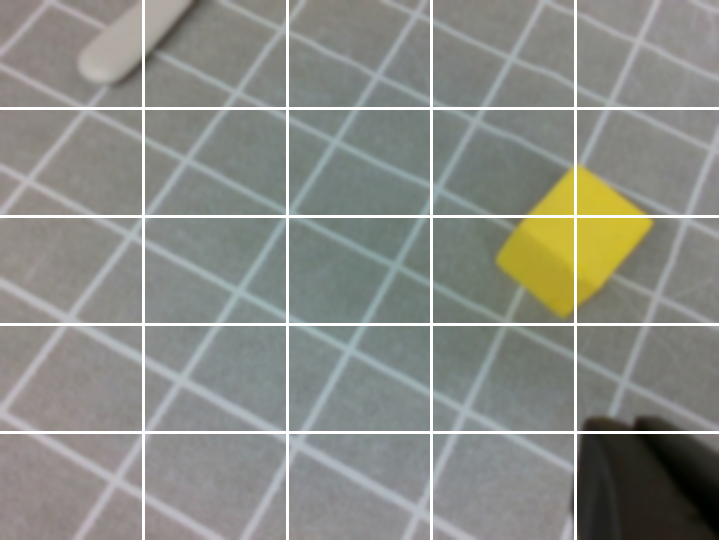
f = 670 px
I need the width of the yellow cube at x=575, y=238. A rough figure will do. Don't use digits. forty-eight millimetres
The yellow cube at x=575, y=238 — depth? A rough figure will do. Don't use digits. two hundred thirty-nine millimetres
